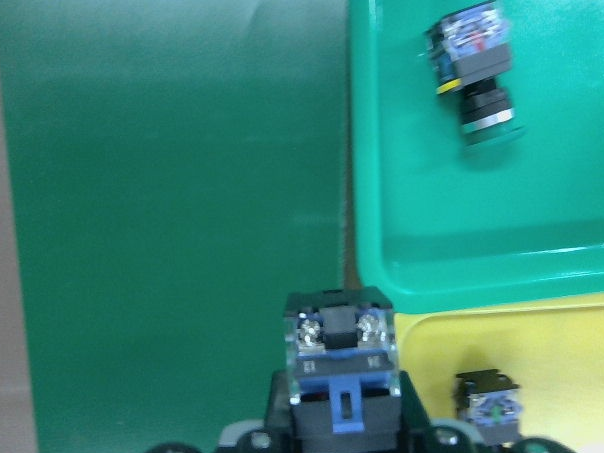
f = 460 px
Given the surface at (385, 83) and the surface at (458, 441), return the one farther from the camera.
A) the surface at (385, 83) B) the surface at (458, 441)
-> A
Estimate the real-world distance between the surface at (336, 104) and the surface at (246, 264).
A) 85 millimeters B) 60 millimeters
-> A
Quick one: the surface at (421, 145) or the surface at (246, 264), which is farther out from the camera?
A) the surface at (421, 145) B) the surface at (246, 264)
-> A
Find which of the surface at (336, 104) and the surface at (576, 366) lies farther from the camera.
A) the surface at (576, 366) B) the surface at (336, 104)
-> A
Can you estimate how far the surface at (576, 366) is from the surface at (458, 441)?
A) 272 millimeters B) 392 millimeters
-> A
